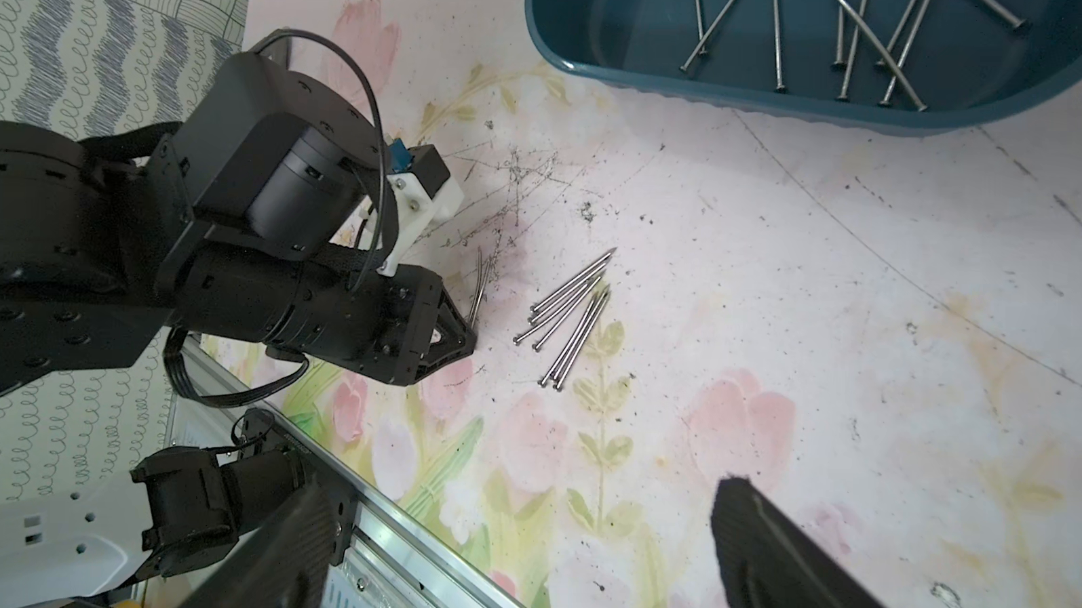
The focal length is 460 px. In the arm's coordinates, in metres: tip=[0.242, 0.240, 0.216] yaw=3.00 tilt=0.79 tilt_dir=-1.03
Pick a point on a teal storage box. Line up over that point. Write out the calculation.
Teal storage box: pixel (550, 27)
Going straight down, the gripper lands at: (711, 380)
Error right in the picture: about -0.072 m
Error up in the picture: about 0.198 m
Picture right, in the arm's axes = (cos(yaw), sin(yaw)) = (cos(3.00), sin(3.00)) = (-0.990, 0.141)
Picture up, in the arm's axes = (-sin(yaw), cos(yaw)) = (-0.141, -0.990)
Move = error right * picture right + error up * picture up = -0.072 * (-0.990, 0.141) + 0.198 * (-0.141, -0.990) = (0.043, -0.206) m
New position = tip + move = (0.242, 0.240) + (0.043, -0.206) = (0.285, 0.034) m
Length of the move = sqrt(0.043^2 + (-0.206)^2) = 0.210 m
Lined up before the move (within 0.02 m)? 0.210 >= 0.02, so no
